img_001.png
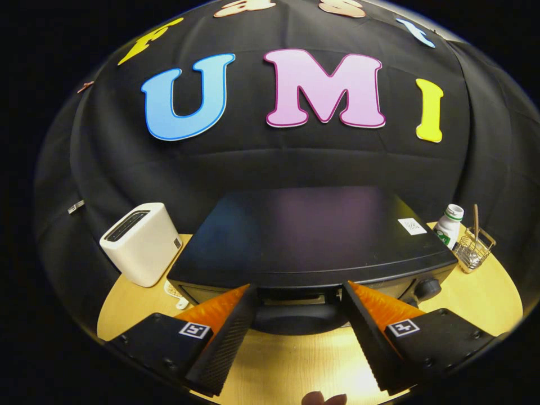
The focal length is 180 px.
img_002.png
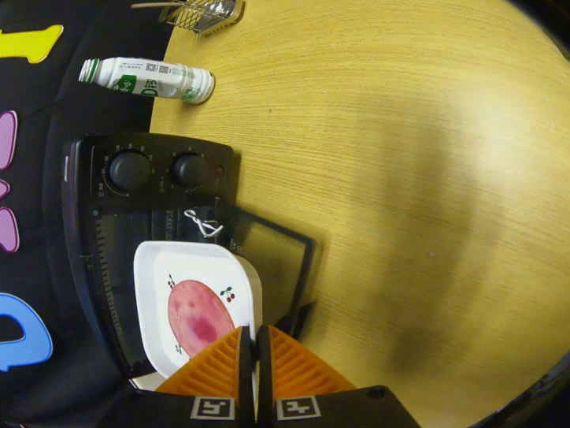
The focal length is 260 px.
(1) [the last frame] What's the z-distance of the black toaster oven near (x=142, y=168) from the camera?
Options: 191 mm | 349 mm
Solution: 191 mm
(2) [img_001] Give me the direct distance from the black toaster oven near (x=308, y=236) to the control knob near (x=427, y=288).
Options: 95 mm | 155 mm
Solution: 155 mm
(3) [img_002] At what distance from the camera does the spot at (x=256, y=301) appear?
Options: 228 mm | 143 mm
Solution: 143 mm
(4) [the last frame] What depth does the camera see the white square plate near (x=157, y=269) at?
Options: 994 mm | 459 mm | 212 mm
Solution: 212 mm
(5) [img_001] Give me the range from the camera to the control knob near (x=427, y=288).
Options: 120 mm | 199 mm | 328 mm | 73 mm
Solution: 120 mm
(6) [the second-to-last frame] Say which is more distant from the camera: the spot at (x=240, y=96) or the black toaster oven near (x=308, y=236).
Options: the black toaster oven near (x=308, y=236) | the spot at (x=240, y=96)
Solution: the spot at (x=240, y=96)
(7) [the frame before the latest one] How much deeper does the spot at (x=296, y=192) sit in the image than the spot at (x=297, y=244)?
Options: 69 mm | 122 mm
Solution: 122 mm
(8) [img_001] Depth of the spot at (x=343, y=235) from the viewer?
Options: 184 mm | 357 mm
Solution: 184 mm
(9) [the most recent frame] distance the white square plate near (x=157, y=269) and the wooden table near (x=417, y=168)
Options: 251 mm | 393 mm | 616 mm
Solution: 251 mm
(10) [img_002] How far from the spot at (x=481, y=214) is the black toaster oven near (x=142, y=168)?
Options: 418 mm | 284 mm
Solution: 284 mm
